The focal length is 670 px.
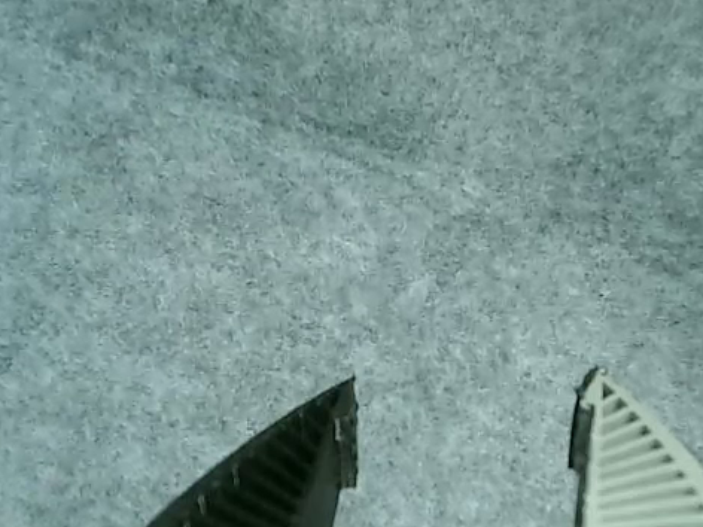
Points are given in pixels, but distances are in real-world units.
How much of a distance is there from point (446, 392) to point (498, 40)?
98 mm

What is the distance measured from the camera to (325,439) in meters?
0.114

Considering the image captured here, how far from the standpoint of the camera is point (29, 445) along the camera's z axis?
208mm

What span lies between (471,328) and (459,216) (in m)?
0.032

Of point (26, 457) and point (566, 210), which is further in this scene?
point (26, 457)

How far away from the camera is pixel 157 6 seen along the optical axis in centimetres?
19.2

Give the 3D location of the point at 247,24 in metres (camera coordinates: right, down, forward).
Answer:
(-0.028, -0.065, 0.190)

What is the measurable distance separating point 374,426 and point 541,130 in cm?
9.6

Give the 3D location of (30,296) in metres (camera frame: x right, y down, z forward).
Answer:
(-0.094, 0.010, 0.204)

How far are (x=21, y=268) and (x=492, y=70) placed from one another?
0.478ft

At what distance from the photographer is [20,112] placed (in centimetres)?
19.9

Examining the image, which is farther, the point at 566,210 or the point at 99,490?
the point at 99,490

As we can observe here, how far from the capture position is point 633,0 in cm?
17.8

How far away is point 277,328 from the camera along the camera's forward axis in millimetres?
197

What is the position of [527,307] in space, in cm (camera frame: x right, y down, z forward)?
(5.0, 1.2, 18.8)

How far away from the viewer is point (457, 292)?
19.0 centimetres

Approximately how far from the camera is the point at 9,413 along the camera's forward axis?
20.8 centimetres

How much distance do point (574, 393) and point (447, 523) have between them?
5.3 centimetres

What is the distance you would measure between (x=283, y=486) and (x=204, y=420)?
10.8cm

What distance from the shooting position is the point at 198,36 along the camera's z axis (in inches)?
7.53
